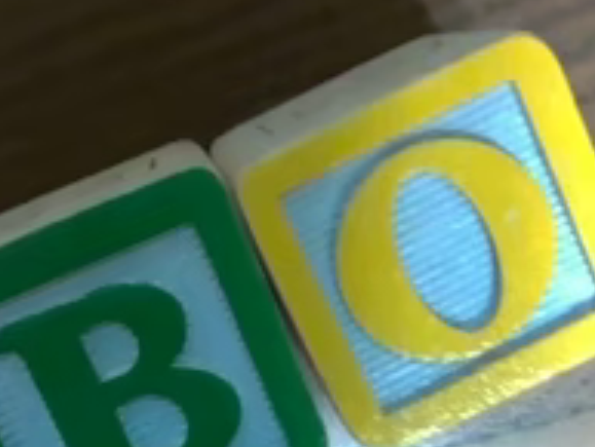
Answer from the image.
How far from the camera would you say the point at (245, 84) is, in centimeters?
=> Somewhere near 11.3 centimeters.
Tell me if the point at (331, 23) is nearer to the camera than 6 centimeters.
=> no
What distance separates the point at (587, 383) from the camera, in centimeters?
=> Around 12.6 centimeters.
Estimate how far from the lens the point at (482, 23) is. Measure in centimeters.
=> I'd say 11.6 centimeters.
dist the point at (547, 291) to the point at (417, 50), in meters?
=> Around 0.033 meters.
